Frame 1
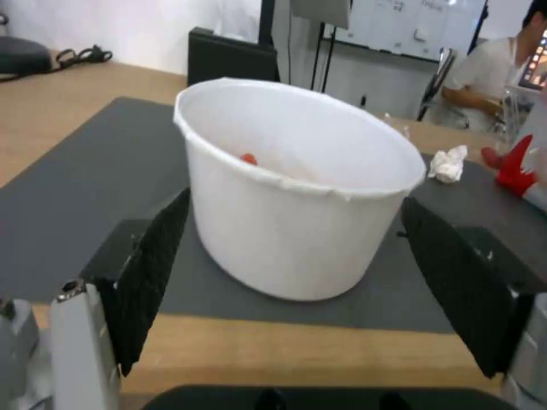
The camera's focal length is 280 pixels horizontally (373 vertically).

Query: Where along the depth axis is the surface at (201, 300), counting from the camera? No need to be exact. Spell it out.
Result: two hundred twenty-three millimetres
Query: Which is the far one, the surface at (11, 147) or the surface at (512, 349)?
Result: the surface at (11, 147)
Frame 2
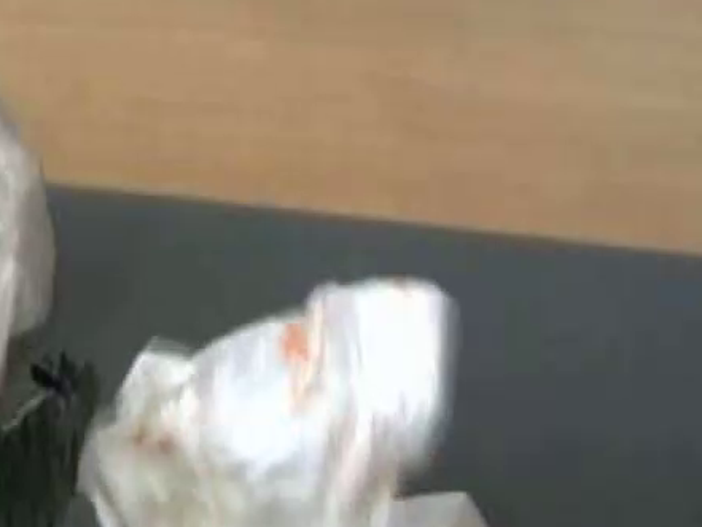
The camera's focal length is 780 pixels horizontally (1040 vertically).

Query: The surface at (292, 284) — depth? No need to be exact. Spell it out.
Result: two hundred seventeen millimetres
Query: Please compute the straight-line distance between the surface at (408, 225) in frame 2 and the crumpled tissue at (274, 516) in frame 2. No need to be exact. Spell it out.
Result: one hundred forty-one millimetres
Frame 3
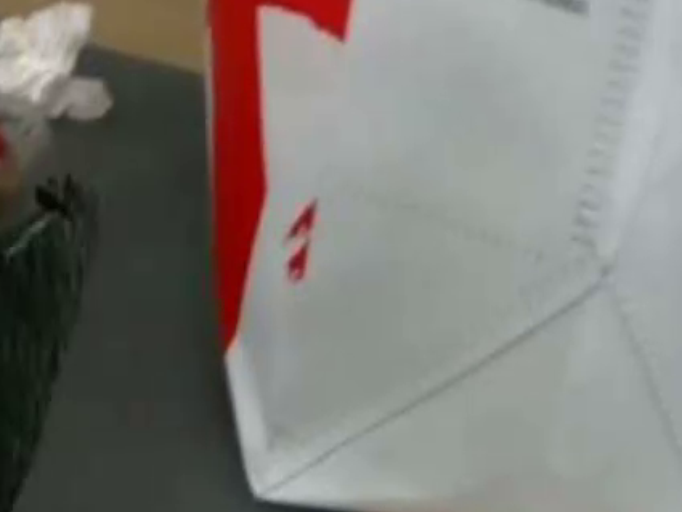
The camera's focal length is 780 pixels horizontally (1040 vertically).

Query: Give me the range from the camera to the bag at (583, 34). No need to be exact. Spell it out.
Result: two hundred forty-eight millimetres
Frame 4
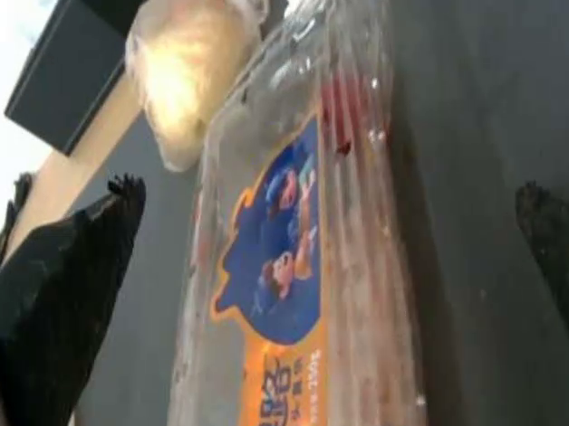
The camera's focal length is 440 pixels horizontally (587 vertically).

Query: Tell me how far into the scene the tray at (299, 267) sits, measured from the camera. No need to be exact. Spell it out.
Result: one hundred seventy-one millimetres
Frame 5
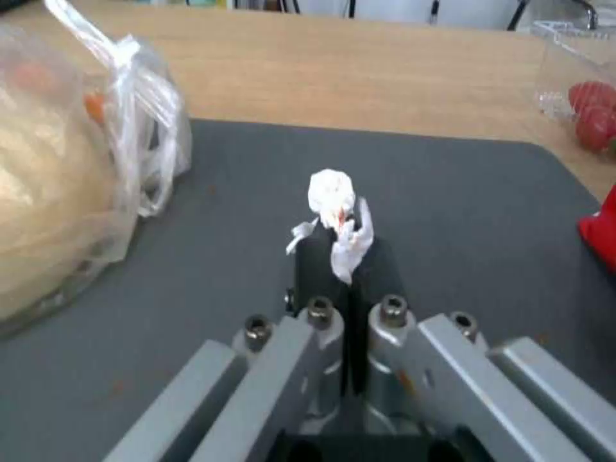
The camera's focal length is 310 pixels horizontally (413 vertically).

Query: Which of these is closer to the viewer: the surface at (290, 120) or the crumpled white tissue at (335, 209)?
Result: the crumpled white tissue at (335, 209)
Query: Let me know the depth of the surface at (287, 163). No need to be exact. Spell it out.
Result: two hundred millimetres
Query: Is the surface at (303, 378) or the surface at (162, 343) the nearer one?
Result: the surface at (303, 378)
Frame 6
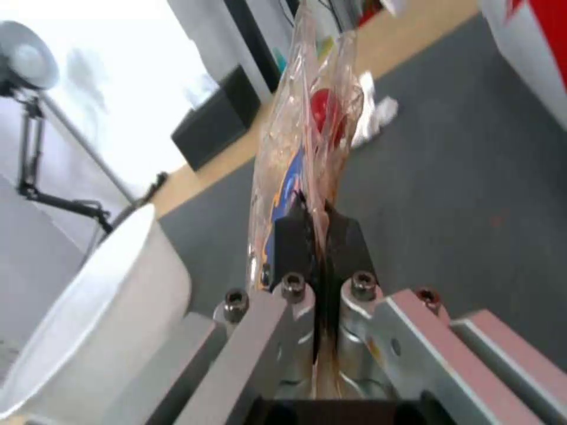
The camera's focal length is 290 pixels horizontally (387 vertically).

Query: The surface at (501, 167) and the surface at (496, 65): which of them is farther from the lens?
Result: the surface at (496, 65)
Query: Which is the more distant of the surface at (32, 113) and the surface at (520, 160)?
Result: the surface at (32, 113)
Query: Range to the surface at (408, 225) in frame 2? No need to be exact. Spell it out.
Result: two hundred forty-six millimetres
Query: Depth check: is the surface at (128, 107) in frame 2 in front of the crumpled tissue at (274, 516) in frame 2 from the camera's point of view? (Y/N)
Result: N
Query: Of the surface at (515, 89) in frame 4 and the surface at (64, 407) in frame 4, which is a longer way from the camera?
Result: the surface at (515, 89) in frame 4
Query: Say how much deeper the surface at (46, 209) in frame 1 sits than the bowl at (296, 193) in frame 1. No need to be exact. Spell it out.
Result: eighty-four millimetres
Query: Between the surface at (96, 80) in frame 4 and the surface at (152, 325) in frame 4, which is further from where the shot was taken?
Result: the surface at (96, 80) in frame 4
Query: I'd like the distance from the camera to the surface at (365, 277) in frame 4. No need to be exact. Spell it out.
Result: one hundred fifty-two millimetres
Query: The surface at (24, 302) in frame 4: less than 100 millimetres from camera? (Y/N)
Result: Y
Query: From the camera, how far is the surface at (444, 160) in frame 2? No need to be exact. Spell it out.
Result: two hundred eighty-two millimetres
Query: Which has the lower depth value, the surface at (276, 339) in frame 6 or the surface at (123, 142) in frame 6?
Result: the surface at (276, 339) in frame 6
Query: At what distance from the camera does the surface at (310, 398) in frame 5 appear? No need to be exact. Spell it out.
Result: eighty-three millimetres
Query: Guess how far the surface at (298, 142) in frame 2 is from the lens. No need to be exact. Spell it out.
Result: two hundred seventy-three millimetres
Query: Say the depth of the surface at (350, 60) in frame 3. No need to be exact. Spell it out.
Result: two hundred fifty-four millimetres
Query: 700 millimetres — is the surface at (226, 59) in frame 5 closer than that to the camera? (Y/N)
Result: Y
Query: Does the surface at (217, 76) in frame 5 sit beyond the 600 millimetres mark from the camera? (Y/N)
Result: N
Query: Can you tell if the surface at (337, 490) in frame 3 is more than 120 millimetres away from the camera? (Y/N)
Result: Y
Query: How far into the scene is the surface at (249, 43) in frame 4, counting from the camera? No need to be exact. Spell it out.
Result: two hundred seventy-nine millimetres
